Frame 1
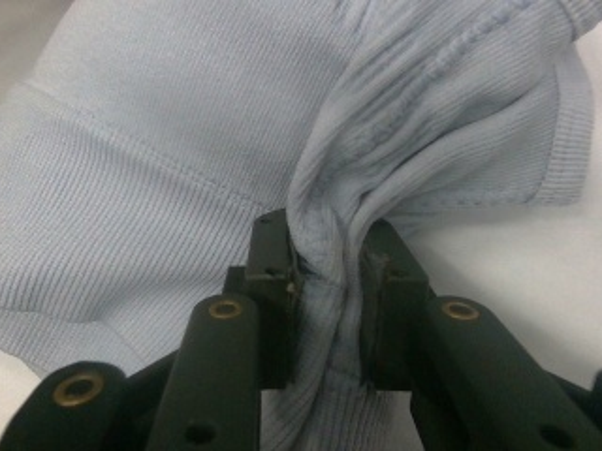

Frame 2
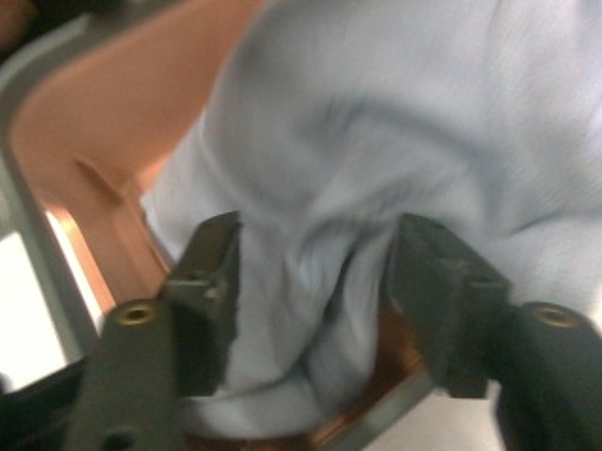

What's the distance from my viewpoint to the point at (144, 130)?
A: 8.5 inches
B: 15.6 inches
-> A: 8.5 inches
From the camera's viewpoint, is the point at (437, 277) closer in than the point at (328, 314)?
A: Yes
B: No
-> A: Yes
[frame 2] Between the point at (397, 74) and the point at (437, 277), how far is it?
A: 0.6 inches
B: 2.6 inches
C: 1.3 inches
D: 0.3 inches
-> B: 2.6 inches
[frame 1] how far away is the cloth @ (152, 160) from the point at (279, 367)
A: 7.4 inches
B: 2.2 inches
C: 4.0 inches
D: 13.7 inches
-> B: 2.2 inches
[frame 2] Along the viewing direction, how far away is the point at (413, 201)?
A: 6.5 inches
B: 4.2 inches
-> B: 4.2 inches
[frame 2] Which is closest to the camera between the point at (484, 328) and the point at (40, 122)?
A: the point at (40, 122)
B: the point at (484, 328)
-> B: the point at (484, 328)
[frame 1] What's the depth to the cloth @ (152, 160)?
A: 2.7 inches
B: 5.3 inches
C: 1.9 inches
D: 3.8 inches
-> D: 3.8 inches
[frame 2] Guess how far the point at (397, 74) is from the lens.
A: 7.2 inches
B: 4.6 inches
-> B: 4.6 inches
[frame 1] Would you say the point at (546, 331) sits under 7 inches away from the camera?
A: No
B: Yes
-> B: Yes
